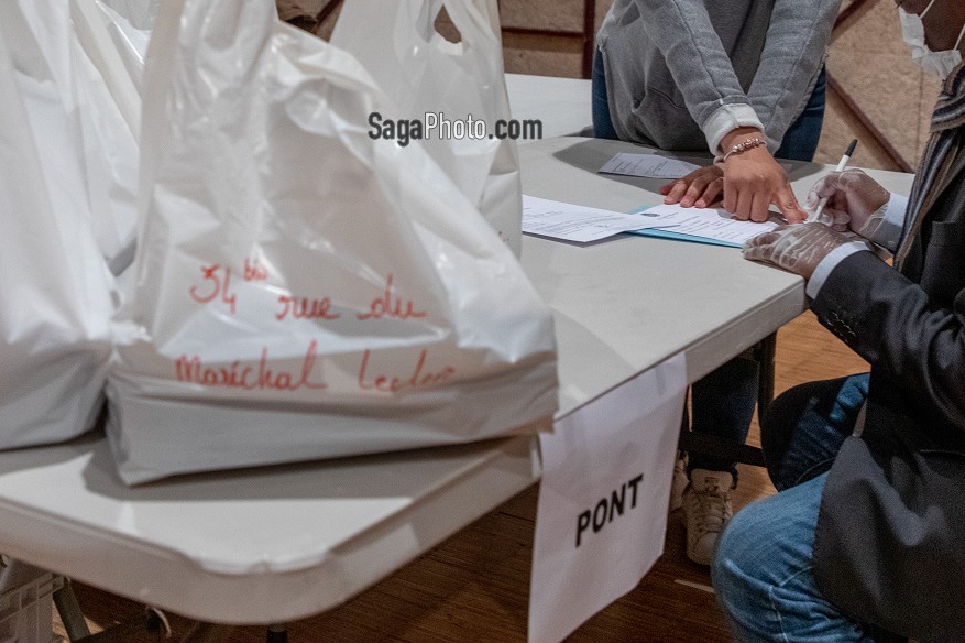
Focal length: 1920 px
closer to camera (the white plastic bag at 297,249 vs the latex glove at 796,247): white plastic bag
